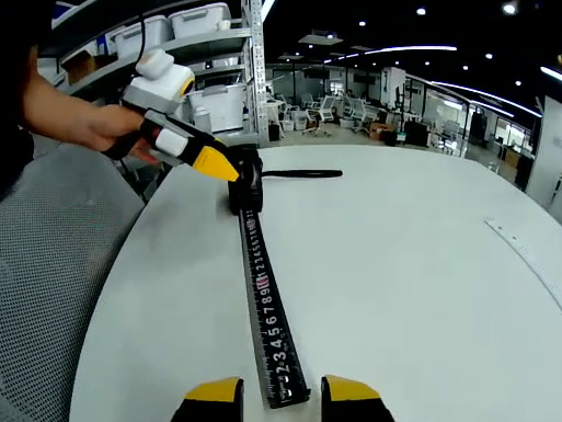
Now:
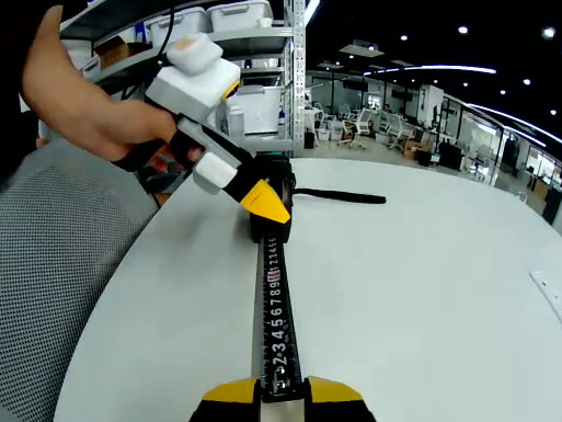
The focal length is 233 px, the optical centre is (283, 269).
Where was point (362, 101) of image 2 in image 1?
[324, 89]
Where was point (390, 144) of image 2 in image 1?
[355, 127]
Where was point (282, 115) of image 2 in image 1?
[245, 111]
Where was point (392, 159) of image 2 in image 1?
[358, 141]
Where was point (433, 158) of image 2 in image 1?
[399, 137]
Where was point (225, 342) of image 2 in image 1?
[222, 290]
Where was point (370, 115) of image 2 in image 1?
[333, 102]
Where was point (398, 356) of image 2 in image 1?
[364, 284]
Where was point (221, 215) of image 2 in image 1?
[204, 201]
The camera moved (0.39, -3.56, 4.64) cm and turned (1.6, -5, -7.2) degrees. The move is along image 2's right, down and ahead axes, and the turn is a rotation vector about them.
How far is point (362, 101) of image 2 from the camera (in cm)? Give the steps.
Same point in image 1: (324, 89)
Lens distortion: too large to triangulate
Depth ≈ 438.1 cm
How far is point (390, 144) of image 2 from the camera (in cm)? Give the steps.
Same point in image 1: (355, 127)
Lens distortion: too large to triangulate
Depth ≈ 402.2 cm
